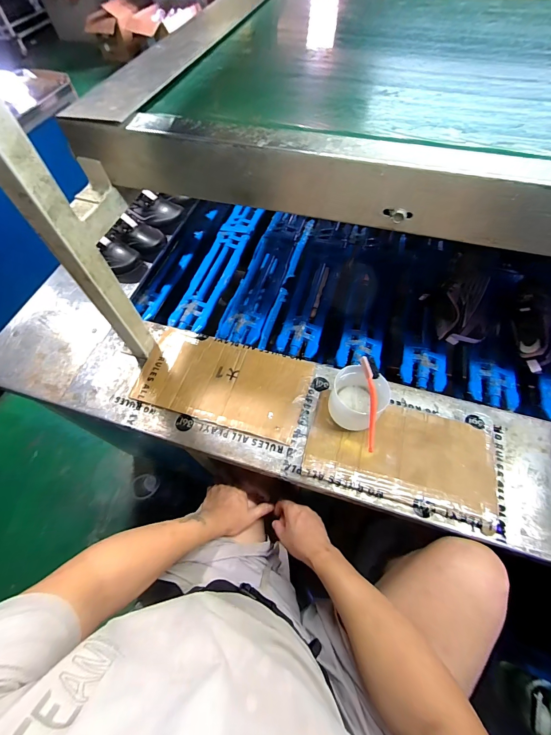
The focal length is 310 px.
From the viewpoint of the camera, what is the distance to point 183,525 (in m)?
0.491

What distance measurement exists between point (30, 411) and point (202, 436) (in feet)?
3.799

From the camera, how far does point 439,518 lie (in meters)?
0.495

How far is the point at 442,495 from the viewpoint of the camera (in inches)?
20.04

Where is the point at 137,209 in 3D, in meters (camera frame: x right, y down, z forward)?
(-0.362, -0.415, 0.815)

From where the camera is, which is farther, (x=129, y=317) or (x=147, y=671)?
(x=129, y=317)

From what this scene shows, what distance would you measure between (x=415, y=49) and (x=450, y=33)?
99mm

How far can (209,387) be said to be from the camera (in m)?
0.613

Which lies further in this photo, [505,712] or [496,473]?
[505,712]

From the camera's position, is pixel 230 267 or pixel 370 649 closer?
pixel 370 649

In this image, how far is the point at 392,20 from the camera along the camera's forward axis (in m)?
0.551

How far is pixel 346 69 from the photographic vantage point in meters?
0.454

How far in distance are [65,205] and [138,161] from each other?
111mm

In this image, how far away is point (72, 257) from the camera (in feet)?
1.401

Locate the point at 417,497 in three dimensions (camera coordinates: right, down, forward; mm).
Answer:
(232, 212, 508)

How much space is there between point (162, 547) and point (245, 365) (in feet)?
1.109

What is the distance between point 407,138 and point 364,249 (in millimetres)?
523

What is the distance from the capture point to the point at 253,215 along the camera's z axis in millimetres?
946

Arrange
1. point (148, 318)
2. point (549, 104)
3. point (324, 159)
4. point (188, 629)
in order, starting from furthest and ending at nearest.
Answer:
point (148, 318) → point (549, 104) → point (324, 159) → point (188, 629)

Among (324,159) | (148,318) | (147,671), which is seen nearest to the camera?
(147,671)

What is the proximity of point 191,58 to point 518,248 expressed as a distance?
537mm

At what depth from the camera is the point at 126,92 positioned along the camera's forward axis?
15.88 inches

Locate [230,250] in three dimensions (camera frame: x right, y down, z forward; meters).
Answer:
(-0.127, -0.329, 0.876)
